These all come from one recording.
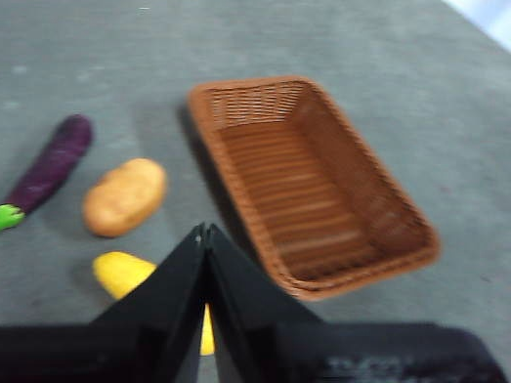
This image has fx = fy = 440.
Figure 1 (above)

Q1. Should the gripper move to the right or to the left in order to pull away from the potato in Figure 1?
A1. Right.

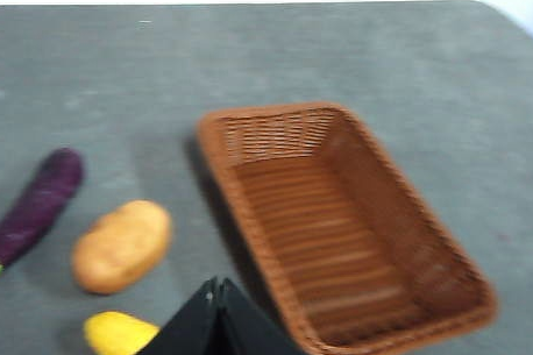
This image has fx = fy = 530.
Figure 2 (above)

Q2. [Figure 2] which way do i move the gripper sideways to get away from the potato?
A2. Right.

